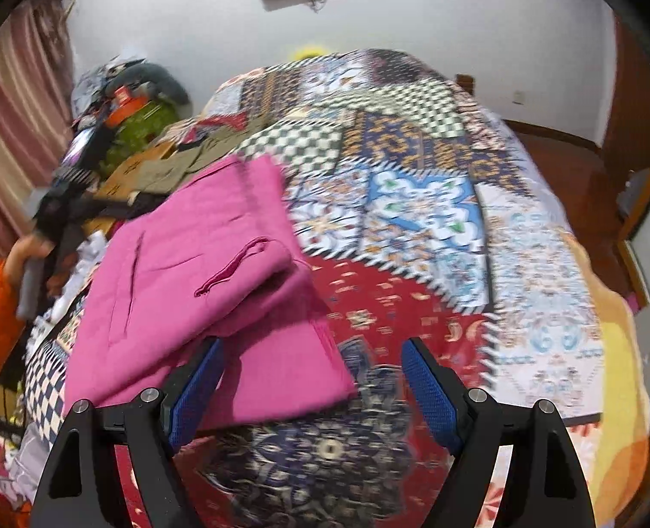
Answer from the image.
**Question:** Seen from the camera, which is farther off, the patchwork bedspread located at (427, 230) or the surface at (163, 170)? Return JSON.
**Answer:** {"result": "surface at (163, 170)"}

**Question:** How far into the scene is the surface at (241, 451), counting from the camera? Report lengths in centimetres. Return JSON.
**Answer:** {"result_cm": 9.4}

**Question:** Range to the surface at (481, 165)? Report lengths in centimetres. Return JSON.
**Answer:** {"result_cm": 33.0}

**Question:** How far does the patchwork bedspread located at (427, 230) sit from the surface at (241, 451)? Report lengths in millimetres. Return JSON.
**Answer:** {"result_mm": 248}

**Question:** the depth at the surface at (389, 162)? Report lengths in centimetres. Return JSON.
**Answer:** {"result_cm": 33.1}

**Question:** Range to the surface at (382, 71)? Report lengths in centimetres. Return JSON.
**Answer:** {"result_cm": 51.5}

